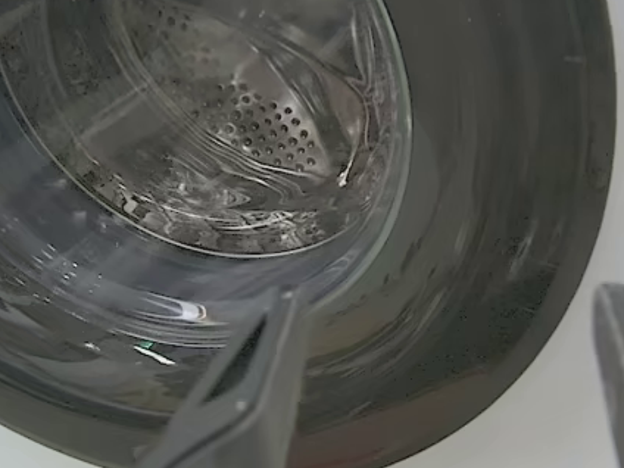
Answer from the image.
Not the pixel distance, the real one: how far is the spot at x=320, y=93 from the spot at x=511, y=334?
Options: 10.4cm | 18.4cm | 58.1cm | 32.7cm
18.4cm
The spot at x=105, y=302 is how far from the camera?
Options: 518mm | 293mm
518mm
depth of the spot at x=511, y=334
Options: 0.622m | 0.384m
0.384m
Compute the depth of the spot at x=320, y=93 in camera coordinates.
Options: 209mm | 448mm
448mm
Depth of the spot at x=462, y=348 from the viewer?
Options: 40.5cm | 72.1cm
40.5cm
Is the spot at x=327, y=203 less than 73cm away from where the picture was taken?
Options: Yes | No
Yes
